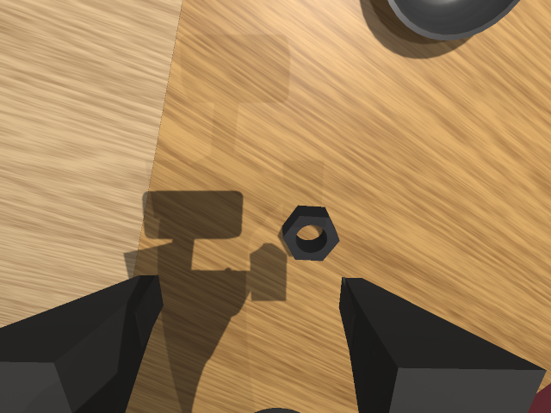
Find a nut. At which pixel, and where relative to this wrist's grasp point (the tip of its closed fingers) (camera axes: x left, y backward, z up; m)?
[313,245], offset (-0.040, -0.156, -0.003)

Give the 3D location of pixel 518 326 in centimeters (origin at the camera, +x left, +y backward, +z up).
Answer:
(-23.4, -31.9, -11.6)

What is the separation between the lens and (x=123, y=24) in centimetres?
21.5

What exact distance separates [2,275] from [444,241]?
1.264 feet

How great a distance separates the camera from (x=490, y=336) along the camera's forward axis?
0.324m

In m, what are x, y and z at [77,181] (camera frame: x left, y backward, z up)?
(0.153, -0.258, 0.019)

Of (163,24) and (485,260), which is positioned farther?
(485,260)

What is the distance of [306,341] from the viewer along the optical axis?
32.5cm

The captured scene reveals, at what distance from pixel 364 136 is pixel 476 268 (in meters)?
0.161

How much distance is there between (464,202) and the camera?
0.877 feet

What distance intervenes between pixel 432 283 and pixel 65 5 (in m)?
0.350

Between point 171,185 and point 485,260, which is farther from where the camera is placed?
point 485,260

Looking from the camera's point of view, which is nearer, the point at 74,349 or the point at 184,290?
the point at 74,349

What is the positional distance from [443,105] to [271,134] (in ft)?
0.409

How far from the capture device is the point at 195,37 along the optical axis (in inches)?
8.61

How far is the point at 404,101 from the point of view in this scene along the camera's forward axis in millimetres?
236

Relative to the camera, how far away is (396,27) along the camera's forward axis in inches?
8.56

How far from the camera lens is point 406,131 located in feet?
0.801
